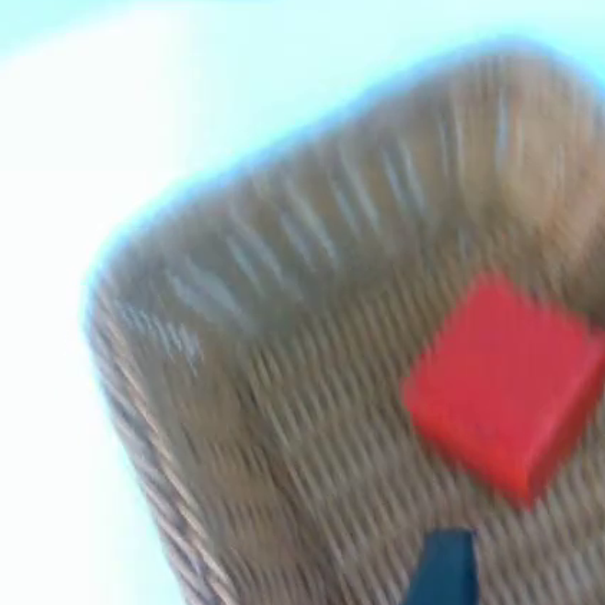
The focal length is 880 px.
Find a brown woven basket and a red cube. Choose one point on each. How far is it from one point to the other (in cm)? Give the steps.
Brown woven basket: pixel (264, 316), depth: about 35.0 cm
Red cube: pixel (503, 392), depth: about 28.0 cm
Offset across the image: about 9.2 cm
Depth offset = 35.0 - 28.0 = 7.0 cm
Straight-line distance = sqrt(offset across the image^2 + depth offset^2) = sqrt(9.2^2 + 7.0^2) = 11.6 cm
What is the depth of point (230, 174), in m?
0.32
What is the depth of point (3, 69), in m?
0.44
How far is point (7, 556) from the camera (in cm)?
34.7
